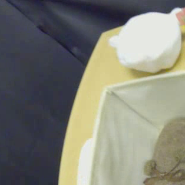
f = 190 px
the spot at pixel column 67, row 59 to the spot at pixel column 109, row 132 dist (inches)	30
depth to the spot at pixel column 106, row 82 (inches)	19
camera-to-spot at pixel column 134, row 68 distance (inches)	15
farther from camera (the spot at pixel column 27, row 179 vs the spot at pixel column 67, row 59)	spot at pixel column 67, row 59
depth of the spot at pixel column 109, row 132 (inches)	8
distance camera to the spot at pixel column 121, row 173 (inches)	8
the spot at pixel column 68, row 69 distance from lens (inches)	37
